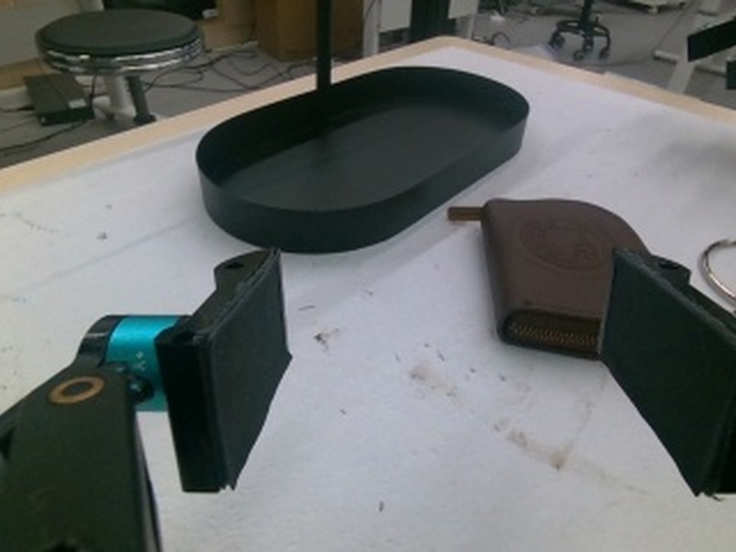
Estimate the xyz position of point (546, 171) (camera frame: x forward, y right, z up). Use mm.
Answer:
(387, 141, 83)

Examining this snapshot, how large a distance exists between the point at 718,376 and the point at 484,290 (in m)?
0.204

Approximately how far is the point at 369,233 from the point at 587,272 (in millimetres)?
123

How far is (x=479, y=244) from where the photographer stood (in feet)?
1.006

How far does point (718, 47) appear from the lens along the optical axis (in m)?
0.395

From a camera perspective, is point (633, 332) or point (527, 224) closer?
point (633, 332)

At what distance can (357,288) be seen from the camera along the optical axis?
27.2cm

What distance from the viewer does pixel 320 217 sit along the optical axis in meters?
0.279

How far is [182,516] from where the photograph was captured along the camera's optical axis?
0.582 feet

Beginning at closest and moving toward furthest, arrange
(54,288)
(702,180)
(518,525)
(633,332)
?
(633,332)
(518,525)
(54,288)
(702,180)

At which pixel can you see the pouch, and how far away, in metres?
[550, 267], 0.247 metres

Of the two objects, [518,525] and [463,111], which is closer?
[518,525]

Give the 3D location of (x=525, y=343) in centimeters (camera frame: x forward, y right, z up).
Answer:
(23.7, 7.6, -3.3)

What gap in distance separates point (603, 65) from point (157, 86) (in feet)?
7.540

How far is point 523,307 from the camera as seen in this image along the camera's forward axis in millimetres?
228

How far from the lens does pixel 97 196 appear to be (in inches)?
13.23

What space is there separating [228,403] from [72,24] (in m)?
1.262

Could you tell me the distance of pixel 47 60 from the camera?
3.274 feet
